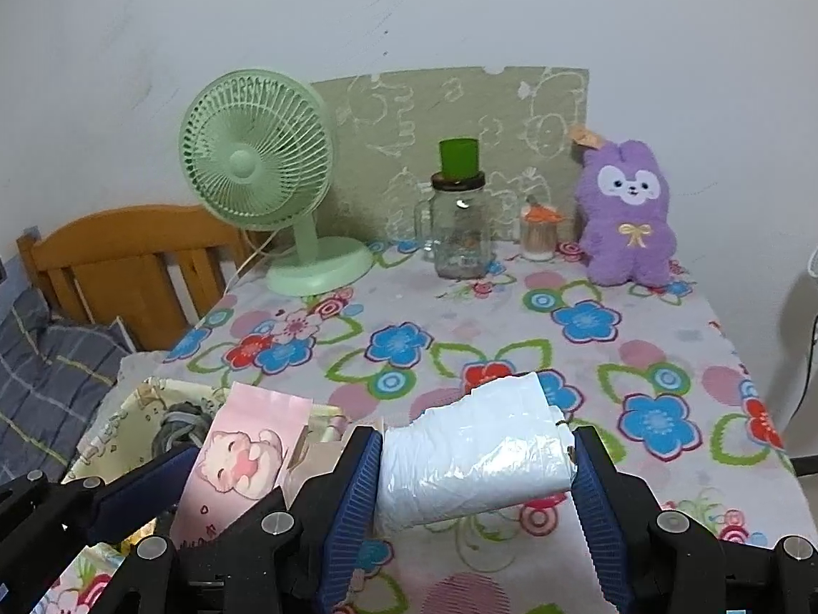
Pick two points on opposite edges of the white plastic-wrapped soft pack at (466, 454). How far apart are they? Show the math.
Real size ≈ 3.2 cm
Edge pixels: (453, 402), (482, 513)
Size in the image = √((482 − 453)² + (513 − 402)²) = 115 px
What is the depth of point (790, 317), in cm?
74.2
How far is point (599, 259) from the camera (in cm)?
57.4
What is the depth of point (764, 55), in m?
0.489
